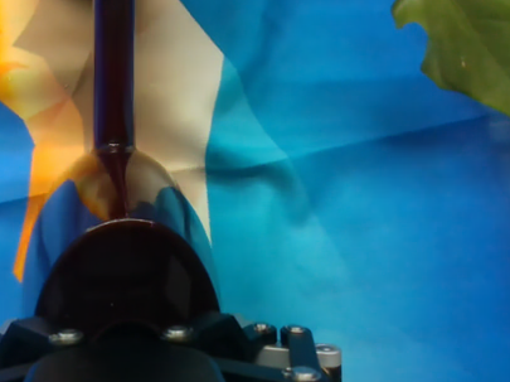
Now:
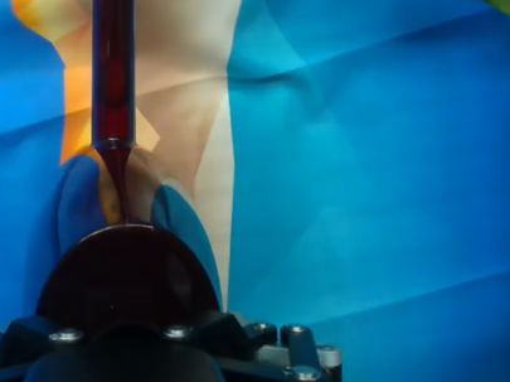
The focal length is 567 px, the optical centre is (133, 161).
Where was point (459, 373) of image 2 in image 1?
out of view
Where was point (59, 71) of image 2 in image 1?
[28, 150]
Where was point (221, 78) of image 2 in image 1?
[198, 170]
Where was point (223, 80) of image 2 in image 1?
[201, 171]
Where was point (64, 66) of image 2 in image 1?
[34, 145]
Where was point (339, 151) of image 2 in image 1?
[330, 259]
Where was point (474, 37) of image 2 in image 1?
[459, 143]
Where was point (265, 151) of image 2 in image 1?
[248, 254]
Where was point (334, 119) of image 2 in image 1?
[322, 221]
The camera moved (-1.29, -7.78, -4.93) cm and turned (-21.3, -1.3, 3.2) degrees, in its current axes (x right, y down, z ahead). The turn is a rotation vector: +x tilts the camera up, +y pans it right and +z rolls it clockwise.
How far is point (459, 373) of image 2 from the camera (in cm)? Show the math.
Same point in image 1: out of view, so can't triangulate
Estimated depth ≈ 50.6 cm
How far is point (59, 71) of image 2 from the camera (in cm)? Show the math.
Same point in image 1: (28, 150)
Lens distortion: small
Corrected for the turn = (28, 150) rotated by (21.3, 1.3, -3.2) degrees = (27, -66)
Shift in y = -66 − 71 = -137 px
Pixels from centre = -66 − 161 = -227 px
Depth = (focal length × move down − pixels from centre × move ahead) ÷ shift = (567 × (-7.78) − (-227) × (-4.93)) ÷ (-137) = (-4411.26 − 1119.11) ÷ (-137) = -5530.37 ÷ (-137) = 40.4 cm
